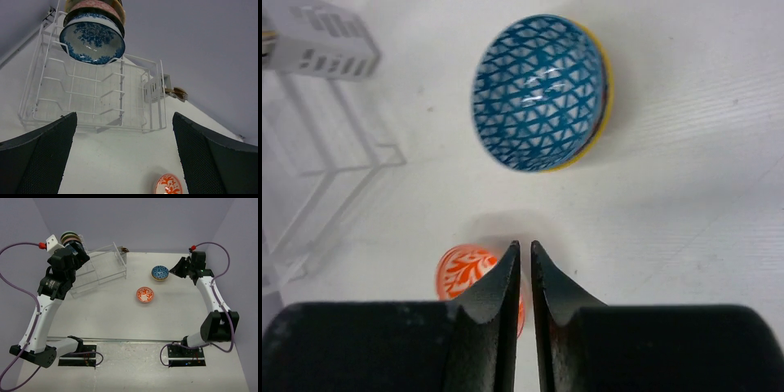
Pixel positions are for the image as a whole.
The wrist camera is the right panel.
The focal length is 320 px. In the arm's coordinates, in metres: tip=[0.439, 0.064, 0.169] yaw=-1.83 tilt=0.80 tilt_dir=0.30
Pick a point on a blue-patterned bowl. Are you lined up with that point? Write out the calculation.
Blue-patterned bowl: pixel (539, 92)
Spot straight below the gripper: (614, 186)
Gap right in the picture: about -0.061 m
Gap up in the picture: about 0.080 m
Picture right, in the arm's axes = (cos(yaw), sin(yaw)) = (cos(-1.83), sin(-1.83)) = (-0.256, -0.967)
Picture up, in the arm's axes = (-sin(yaw), cos(yaw)) = (0.967, -0.256)
Move = gap right * picture right + gap up * picture up = -0.061 * (-0.256, -0.967) + 0.080 * (0.967, -0.256) = (0.093, 0.039) m
New position = tip + move = (0.439, 0.064) + (0.093, 0.039) = (0.532, 0.103) m
Length of the move = sqrt(0.093^2 + 0.039^2) = 0.101 m
Lined up (within 0.02 m)? 0.101 >= 0.02, so no
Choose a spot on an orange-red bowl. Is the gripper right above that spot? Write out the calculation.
Orange-red bowl: pixel (464, 274)
Spot straight below the gripper: (614, 186)
Gap right in the picture: about -0.155 m
Gap up in the picture: about -0.109 m
Picture right, in the arm's axes = (cos(yaw), sin(yaw)) = (cos(-1.83), sin(-1.83)) = (-0.256, -0.967)
Picture up, in the arm's axes = (-sin(yaw), cos(yaw)) = (0.967, -0.256)
Move = gap right * picture right + gap up * picture up = -0.155 * (-0.256, -0.967) + (-0.109) * (0.967, -0.256) = (-0.066, 0.178) m
New position = tip + move = (0.439, 0.064) + (-0.066, 0.178) = (0.373, 0.242) m
Length of the move = sqrt((-0.066)^2 + 0.178^2) = 0.190 m
Lined up (within 0.02 m)? 0.190 >= 0.02, so no
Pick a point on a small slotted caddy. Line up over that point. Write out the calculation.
Small slotted caddy: pixel (319, 49)
Spot straight below the gripper: (614, 186)
Gap right in the picture: about -0.319 m
Gap up in the picture: about 0.137 m
Picture right, in the arm's axes = (cos(yaw), sin(yaw)) = (cos(-1.83), sin(-1.83)) = (-0.256, -0.967)
Picture up, in the arm's axes = (-sin(yaw), cos(yaw)) = (0.967, -0.256)
Move = gap right * picture right + gap up * picture up = -0.319 * (-0.256, -0.967) + 0.137 * (0.967, -0.256) = (0.214, 0.273) m
New position = tip + move = (0.439, 0.064) + (0.214, 0.273) = (0.653, 0.337) m
Length of the move = sqrt(0.214^2 + 0.273^2) = 0.347 m
Lined up to begin with (within 0.02 m)? 0.347 >= 0.02, so no
